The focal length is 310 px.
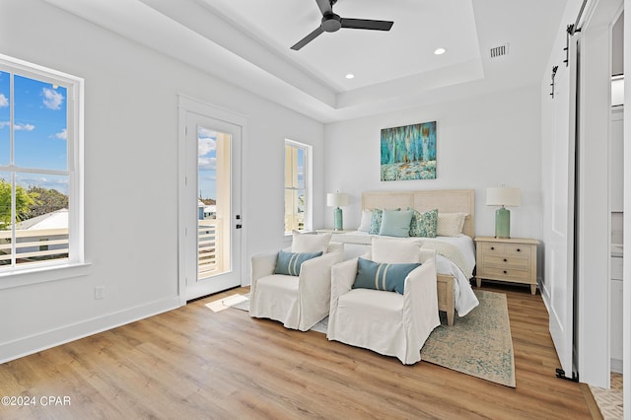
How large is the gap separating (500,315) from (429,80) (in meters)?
3.26

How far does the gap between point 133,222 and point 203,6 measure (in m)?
2.23

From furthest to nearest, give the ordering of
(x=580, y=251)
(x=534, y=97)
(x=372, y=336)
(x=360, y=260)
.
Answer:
(x=534, y=97) → (x=360, y=260) → (x=372, y=336) → (x=580, y=251)

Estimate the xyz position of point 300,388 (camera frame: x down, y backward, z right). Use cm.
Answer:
(114, -196, -10)

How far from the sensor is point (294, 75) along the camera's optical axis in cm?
426

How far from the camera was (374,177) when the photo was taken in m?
5.74

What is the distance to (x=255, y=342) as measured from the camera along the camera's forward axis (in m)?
2.62

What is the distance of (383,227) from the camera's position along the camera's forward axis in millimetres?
4617

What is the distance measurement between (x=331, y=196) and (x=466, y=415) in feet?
14.1

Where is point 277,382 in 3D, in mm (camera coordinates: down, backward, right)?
(1137, -2037, -251)

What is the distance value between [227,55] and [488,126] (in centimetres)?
388

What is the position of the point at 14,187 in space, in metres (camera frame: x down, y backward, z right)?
(-0.18, -2.49, -2.43)

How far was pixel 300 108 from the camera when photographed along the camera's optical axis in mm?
5293

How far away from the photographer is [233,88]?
4211mm

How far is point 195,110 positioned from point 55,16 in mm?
1418

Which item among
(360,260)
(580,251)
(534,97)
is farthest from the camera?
(534,97)

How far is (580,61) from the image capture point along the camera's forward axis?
204 cm

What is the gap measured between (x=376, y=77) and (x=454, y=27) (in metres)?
1.46

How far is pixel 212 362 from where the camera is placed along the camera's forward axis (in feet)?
7.55

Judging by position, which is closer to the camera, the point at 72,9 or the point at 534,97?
the point at 72,9

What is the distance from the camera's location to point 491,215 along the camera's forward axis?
4672 millimetres

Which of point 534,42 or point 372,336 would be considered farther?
point 534,42

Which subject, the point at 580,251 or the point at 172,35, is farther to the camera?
the point at 172,35
